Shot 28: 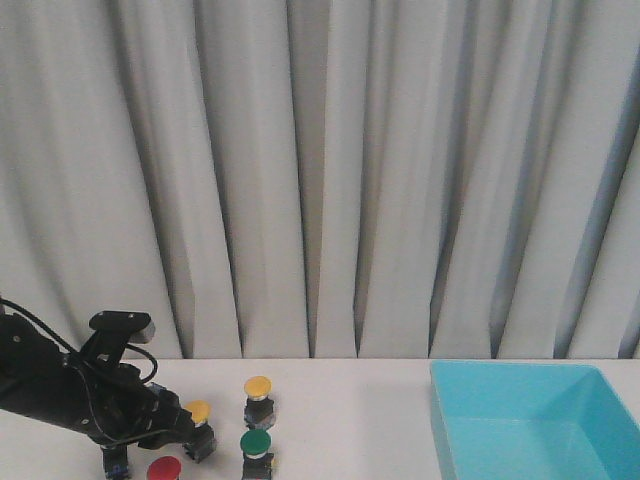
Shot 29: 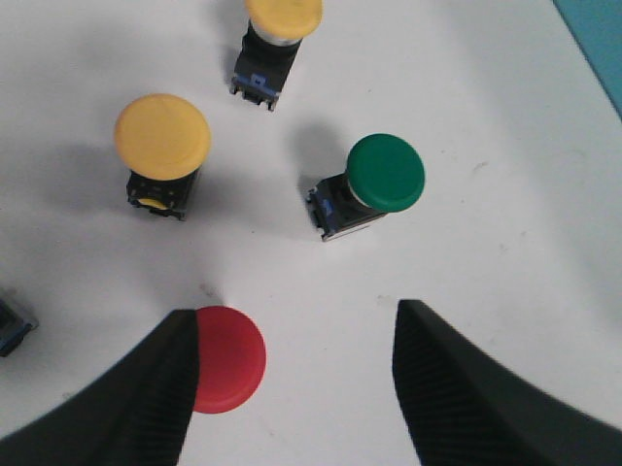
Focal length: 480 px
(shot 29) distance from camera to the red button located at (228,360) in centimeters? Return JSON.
{"result_cm": 19.7}
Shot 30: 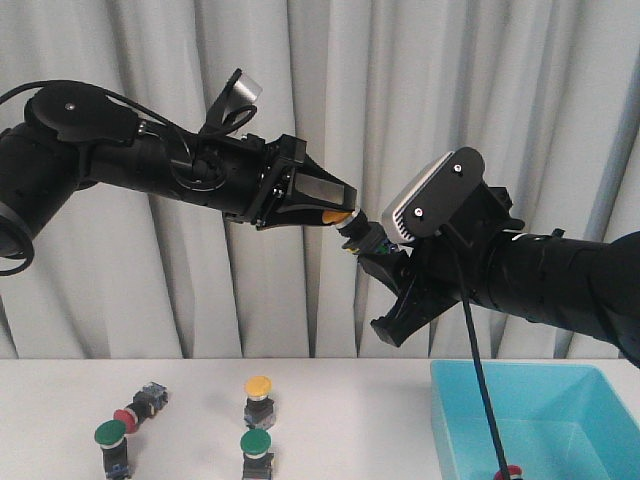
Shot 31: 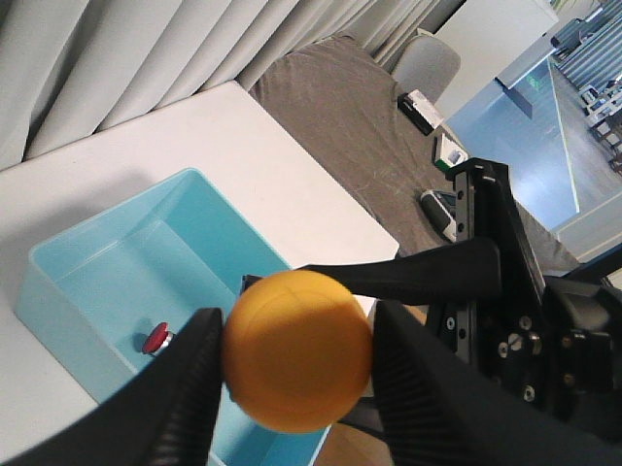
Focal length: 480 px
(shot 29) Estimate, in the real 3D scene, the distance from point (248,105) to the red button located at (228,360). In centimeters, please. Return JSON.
{"result_cm": 16.6}
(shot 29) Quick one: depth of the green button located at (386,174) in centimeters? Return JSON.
{"result_cm": 22.1}
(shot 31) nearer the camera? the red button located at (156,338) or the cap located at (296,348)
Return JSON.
{"result": "cap"}
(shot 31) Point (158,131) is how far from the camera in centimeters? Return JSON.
{"result_cm": 74.5}
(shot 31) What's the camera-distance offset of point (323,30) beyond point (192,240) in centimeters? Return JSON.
{"result_cm": 67.3}
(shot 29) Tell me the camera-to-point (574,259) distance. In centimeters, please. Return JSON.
{"result_cm": 32.8}
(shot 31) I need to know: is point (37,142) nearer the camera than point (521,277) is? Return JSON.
{"result": false}
